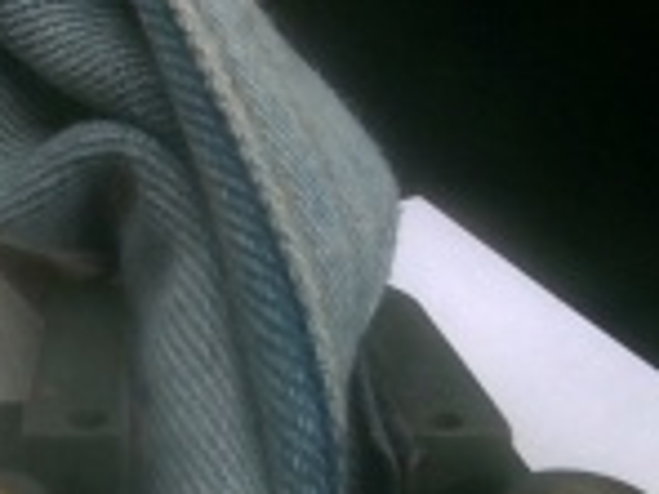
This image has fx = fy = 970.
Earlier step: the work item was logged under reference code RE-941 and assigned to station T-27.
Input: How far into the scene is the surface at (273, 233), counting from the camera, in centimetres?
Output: The surface at (273, 233) sits about 8.3 cm away.
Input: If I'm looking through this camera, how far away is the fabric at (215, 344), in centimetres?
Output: Somewhere near 8.6 cm.
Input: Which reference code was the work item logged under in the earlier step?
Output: RE-941
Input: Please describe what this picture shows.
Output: A folded piece of blue, diagonally ribbed fabric with a seam is seen up close in front of dark gripper parts, with a plain white surface and a dark area behind it.
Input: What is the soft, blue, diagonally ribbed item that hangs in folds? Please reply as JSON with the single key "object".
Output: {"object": "denim fabric"}
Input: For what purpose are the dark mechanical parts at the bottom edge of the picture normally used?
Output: Gripping and holding objects
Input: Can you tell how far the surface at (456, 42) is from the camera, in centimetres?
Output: The camera is 142.2 cm from the surface at (456, 42).
